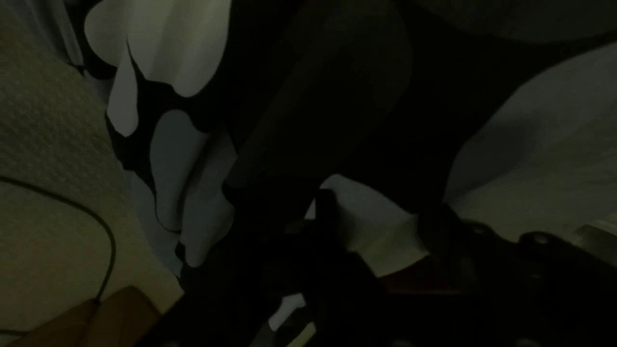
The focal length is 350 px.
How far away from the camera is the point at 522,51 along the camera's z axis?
10.6 cm

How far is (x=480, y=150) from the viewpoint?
123 millimetres

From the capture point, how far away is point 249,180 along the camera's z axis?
0.176 meters

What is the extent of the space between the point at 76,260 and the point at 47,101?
368 mm

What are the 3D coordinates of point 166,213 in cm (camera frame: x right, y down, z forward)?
(-10.1, 2.7, 24.6)

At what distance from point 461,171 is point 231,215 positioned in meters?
0.124

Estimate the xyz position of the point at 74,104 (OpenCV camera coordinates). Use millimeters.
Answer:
(-499, -149, 748)

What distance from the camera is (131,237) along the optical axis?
2.815 ft

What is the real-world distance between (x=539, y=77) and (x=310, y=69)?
0.250ft

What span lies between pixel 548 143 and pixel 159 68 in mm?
174

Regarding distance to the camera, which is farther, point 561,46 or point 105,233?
point 105,233

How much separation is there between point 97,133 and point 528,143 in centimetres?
85.6

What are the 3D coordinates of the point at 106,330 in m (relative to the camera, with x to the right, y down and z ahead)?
(-0.419, 0.319, 0.726)

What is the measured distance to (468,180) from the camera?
130mm

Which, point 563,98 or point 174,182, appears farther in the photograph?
point 174,182

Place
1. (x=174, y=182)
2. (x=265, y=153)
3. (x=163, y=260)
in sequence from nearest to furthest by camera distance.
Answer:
1. (x=265, y=153)
2. (x=174, y=182)
3. (x=163, y=260)

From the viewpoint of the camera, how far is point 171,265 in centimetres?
30.0

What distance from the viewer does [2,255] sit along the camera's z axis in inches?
30.83

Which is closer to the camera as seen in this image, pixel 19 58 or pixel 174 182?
pixel 174 182

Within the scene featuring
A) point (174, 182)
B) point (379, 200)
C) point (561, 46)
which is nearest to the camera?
point (561, 46)

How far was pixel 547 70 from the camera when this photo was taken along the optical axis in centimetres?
10.5

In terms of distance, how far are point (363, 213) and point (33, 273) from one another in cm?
96.0

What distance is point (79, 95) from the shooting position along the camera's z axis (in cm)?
74.6
